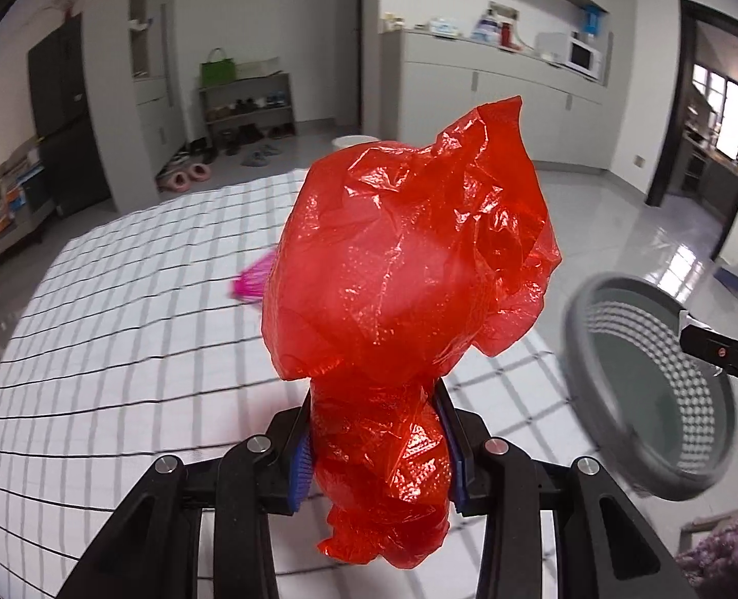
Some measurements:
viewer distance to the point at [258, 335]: 25.8 cm.
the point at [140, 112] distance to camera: 127.4 cm.
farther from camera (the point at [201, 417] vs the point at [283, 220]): The point at [283, 220].
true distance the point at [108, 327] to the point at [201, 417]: 18.5 cm.
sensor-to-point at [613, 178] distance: 200.1 cm.
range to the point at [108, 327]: 26.1 cm.
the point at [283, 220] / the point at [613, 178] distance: 292.2 cm.
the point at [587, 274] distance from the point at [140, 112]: 248.6 cm.
